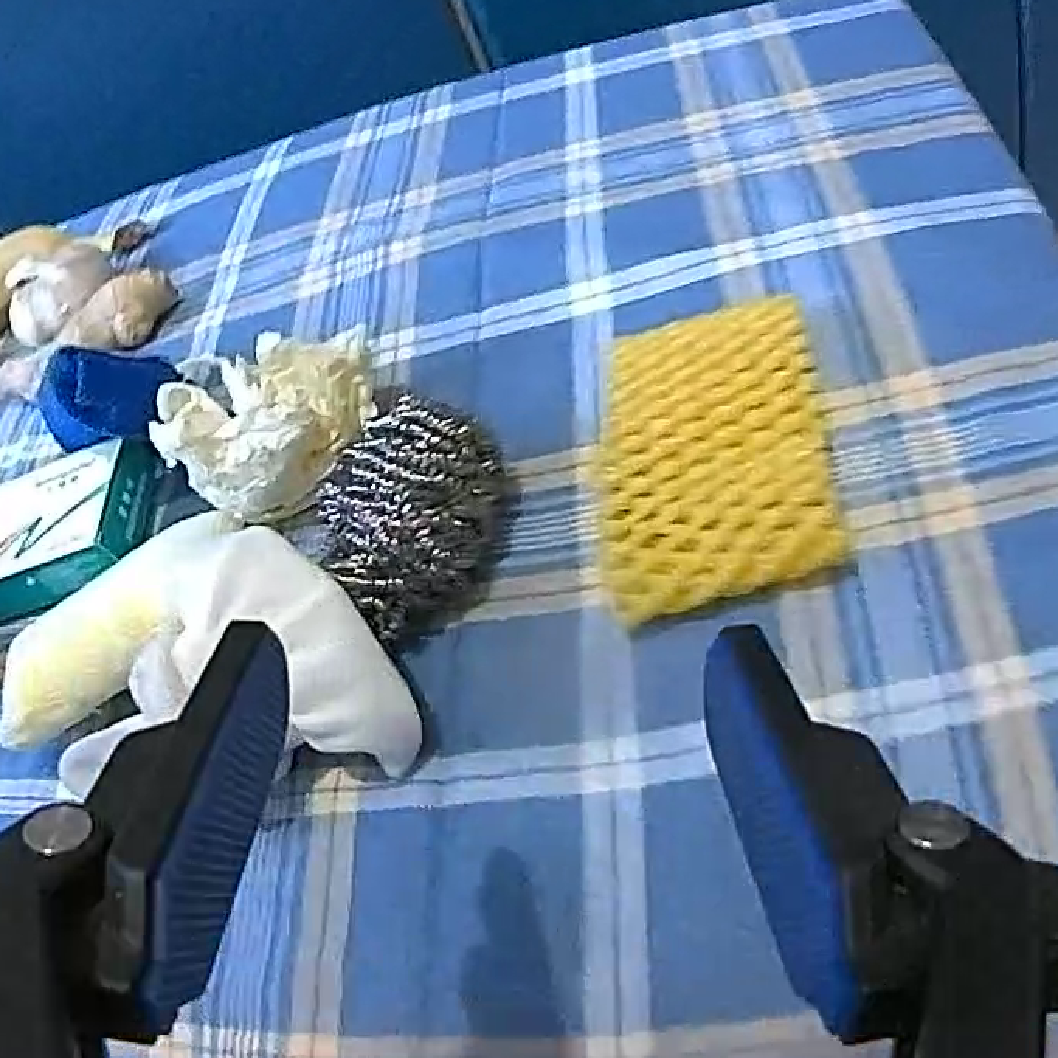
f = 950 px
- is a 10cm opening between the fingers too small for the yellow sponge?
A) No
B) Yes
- A)
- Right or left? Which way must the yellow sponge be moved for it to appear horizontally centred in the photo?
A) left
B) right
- A)
